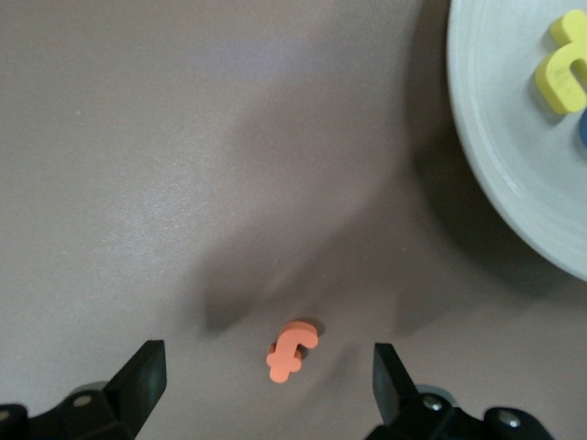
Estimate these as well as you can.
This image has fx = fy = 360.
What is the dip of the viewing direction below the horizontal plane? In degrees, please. Approximately 79°
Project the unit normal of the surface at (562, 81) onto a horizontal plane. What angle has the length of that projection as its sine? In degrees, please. Approximately 3°
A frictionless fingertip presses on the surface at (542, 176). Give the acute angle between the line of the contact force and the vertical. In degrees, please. Approximately 9°
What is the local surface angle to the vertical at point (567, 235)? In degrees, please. Approximately 50°
